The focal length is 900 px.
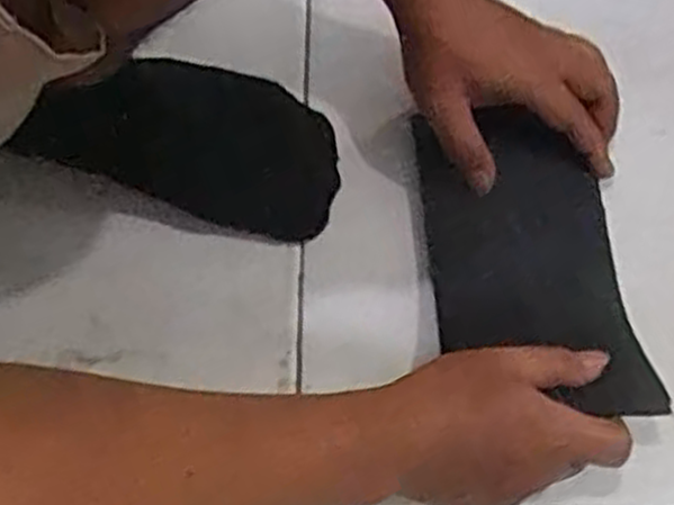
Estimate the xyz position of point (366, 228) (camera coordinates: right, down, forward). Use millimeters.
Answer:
(18, -14, 553)

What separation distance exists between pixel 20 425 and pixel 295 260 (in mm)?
271

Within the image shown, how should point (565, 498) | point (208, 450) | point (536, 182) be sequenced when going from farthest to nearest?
point (536, 182) > point (565, 498) > point (208, 450)

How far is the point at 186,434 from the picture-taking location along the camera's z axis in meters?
0.336

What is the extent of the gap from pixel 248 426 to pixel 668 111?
39.9cm

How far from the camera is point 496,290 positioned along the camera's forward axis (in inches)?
20.54

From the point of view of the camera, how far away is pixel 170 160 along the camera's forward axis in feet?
1.842

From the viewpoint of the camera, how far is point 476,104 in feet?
1.726

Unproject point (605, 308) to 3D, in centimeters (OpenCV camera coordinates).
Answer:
(15.1, 3.1, 49.7)

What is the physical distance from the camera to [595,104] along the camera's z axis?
21.18 inches

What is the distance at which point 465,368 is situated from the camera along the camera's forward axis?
423mm

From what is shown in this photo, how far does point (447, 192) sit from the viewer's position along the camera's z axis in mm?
551

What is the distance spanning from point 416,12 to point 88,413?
0.314m

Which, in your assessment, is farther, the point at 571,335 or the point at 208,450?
the point at 571,335

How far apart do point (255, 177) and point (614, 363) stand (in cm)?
24.0

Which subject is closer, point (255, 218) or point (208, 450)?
point (208, 450)

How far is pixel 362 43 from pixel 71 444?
380mm

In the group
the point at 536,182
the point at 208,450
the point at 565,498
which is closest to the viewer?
the point at 208,450

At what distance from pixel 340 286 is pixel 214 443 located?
8.48 inches

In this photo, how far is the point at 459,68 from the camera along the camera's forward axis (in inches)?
20.59

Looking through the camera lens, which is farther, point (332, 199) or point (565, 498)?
point (332, 199)

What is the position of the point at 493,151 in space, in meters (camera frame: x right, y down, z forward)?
(0.093, -0.060, 0.539)

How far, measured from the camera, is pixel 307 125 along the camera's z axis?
571mm
